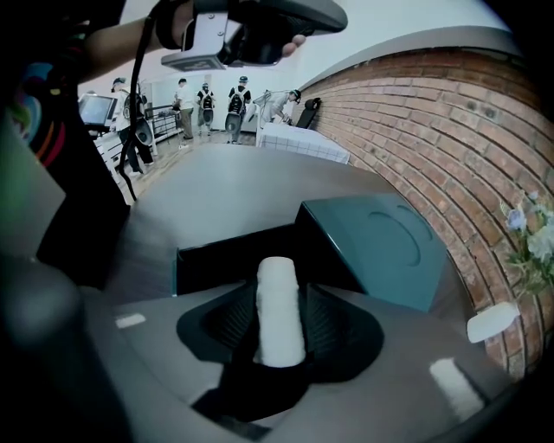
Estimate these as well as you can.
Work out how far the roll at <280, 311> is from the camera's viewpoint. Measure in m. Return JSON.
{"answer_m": 0.084}

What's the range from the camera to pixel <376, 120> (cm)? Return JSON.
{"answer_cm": 51.5}

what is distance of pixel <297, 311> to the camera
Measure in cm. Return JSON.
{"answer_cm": 8.8}

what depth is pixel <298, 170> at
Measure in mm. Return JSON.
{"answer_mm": 359}

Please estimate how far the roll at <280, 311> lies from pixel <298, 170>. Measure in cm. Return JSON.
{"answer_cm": 35.0}

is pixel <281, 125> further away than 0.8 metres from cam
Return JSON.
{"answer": true}

